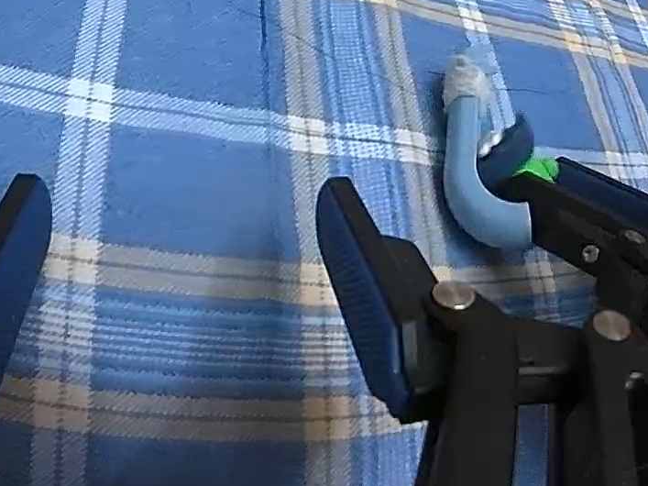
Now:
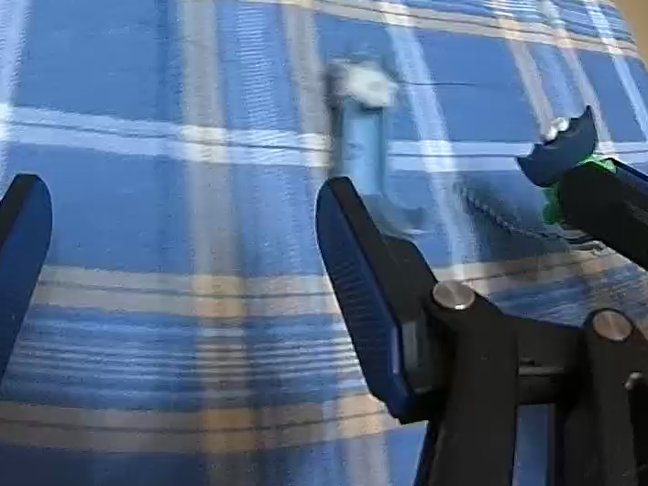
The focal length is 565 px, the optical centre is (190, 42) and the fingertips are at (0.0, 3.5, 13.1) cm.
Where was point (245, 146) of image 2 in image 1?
[344, 138]
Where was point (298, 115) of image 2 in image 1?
[391, 112]
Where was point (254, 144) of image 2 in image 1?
[352, 137]
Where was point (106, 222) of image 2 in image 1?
[212, 208]
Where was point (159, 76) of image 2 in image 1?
[262, 66]
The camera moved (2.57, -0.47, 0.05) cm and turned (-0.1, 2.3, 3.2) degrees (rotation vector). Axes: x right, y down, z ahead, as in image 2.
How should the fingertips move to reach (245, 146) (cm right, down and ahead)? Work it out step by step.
Same point in image 1: (344, 138)
Lens distortion: small
With the camera's turn undone = (344, 138) rotated by (0.1, -2.3, -3.2) degrees = (325, 128)
Disparity in x = 325 - 245 = 80 px
Pixels from centre = 325 - 190 = 135 px
Depth = (focal length × move right - pixels from centre × move ahead) / disparity = (565 × 2.57 - 135 × 0.05) / 80 = (1452.05 - 6.75) / 80 = 1445.3 / 80 = 18.1 cm
Right of the camera = (x - centre x) × depth / focal length = (245 - 190) × 18.1 / 565 = 1.8 cm
Down from the camera = (y - centre y) × depth / focal length = (146 - 42) × 18.1 / 565 = 3.3 cm
Offset = (right, down, depth) - fingertips = (1.8, 3.3, 18.1) - (0.0, 3.5, 13.1) = (1.8, -0.2, 5.0) cm
Between the fingers? no
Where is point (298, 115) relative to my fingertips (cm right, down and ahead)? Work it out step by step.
Same point in image 1: (391, 112)
Lens distortion: too large to triangulate
Depth ≈ 18.1 cm
Right of the camera = (x - centre x) × depth / focal length = (298 - 190) × 18.1 / 565 = 3.5 cm
Down from the camera = (y - centre y) × depth / focal length = (115 - 42) × 18.1 / 565 = 2.3 cm
Offset = (right, down, depth) - fingertips = (3.5, 2.3, 18.1) - (0.0, 3.5, 13.1) = (3.5, -1.2, 5.0) cm
Between the fingers? no
